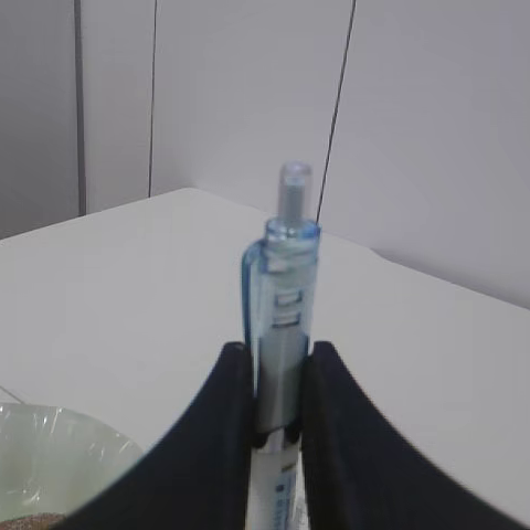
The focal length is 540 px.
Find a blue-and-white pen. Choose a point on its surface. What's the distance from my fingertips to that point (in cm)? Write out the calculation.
Where the fingertips would meet: at (275, 357), depth ~ 12.1 cm
Blue-and-white pen: at (279, 265), depth ~ 10.2 cm
Forward = object depth - fingertip depth = 10.2 - 12.1 = -1.9 cm
Right of the fingertips ~ 0.1 cm
Down from the fingertips ~ -2.1 cm
Distance = sqrt(forward**2 + right**2 + down**2) = sqrt((-1.9)**2 + 0.1**2 + (-2.1)**2) = 2.8 cm
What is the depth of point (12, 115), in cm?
114.4
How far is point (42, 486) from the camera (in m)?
0.403
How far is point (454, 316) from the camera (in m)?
0.765
